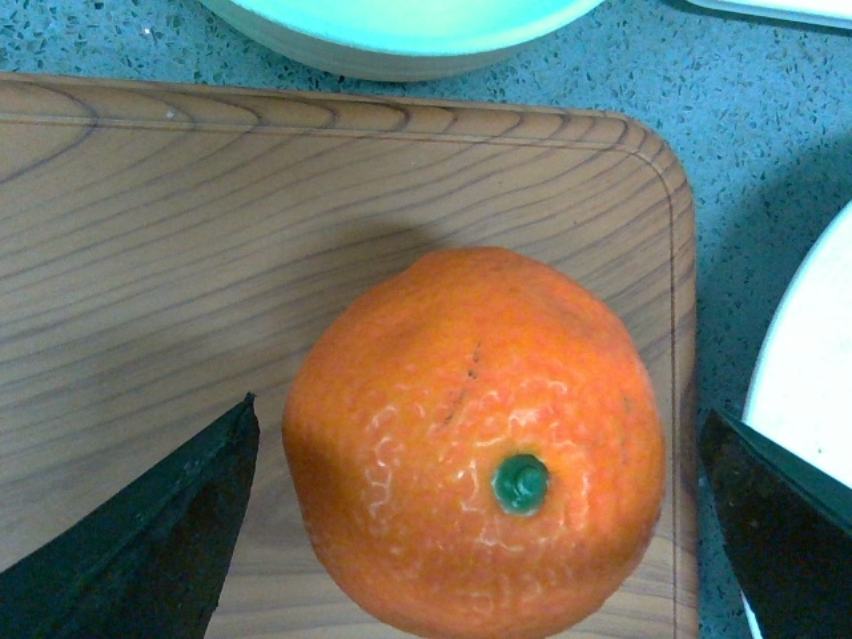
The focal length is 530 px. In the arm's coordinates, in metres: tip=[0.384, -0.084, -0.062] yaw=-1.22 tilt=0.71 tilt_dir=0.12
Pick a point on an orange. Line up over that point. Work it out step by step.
Orange: pixel (466, 401)
Where the gripper would land: (479, 423)
Offset right in the picture ≈ -0.010 m
Offset up in the picture ≈ 0.004 m
Picture right, in the arm's axes = (cos(yaw), sin(yaw)) = (cos(-1.22), sin(-1.22)) = (0.344, -0.939)
Picture up, in the arm's axes = (-sin(yaw), cos(yaw)) = (0.939, 0.344)
Move = offset right * picture right + offset up * picture up = -0.010 * (0.344, -0.939) + 0.004 * (0.939, 0.344) = (0.000, 0.011) m
Target = tip + move = (0.384, -0.084) + (0.000, 0.011) = (0.384, -0.073) m
Length of the move = sqrt(0.000^2 + 0.011^2) = 0.011 m
Lined up before the move (within 0.02 m)? 0.011 < 0.02, so yes
